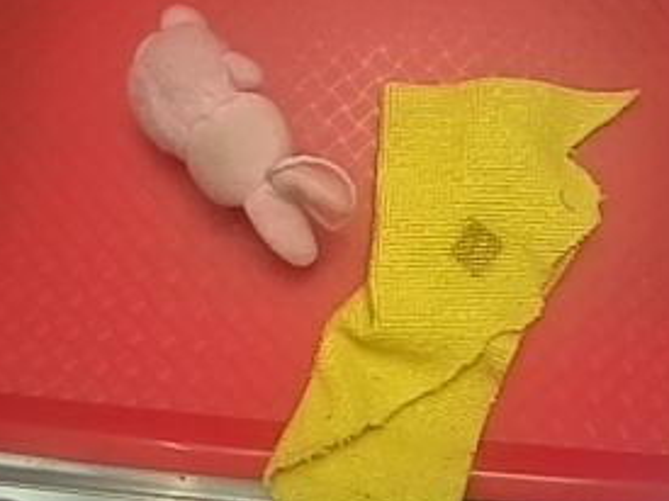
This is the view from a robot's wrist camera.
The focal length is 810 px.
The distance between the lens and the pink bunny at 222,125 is 0.276 m.
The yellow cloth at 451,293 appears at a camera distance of 0.291 m.
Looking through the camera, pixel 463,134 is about 0.296 m away.
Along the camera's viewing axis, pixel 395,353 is 0.290 m out.
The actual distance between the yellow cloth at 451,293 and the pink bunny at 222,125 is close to 0.101 m.
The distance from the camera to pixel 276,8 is 0.310 m.
